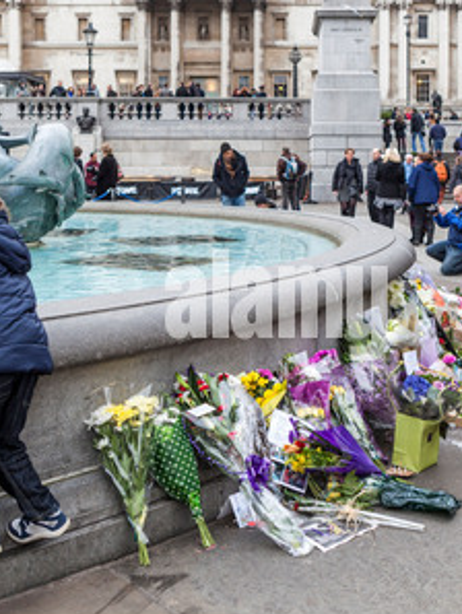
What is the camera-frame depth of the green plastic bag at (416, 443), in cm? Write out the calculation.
Opposite edges: (416, 417), (416, 474)
True size parallel to the image plane ≈ 30.0 cm
Size in pixels = 474 - 417 = 57 px
Focal length ≈ 920 px
Depth = focal length · true size / size in pixels = 920 · 30.0 / 57 = 484.2 cm
